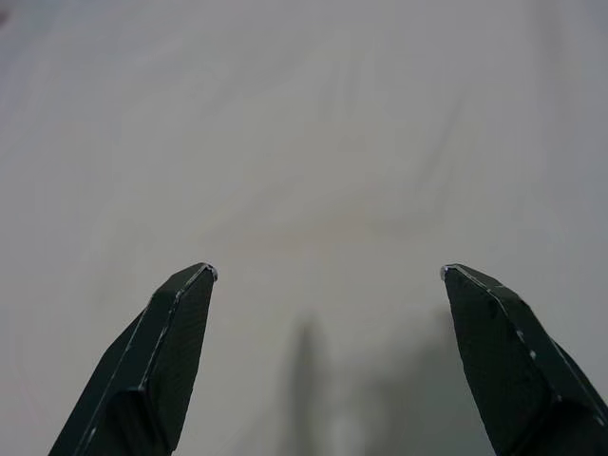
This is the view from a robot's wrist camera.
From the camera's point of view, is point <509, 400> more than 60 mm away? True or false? true
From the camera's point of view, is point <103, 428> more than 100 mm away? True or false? false
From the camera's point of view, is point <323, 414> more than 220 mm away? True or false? false
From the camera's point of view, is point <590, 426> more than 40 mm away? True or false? true
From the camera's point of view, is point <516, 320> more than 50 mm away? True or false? true
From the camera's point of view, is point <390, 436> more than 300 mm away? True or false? false
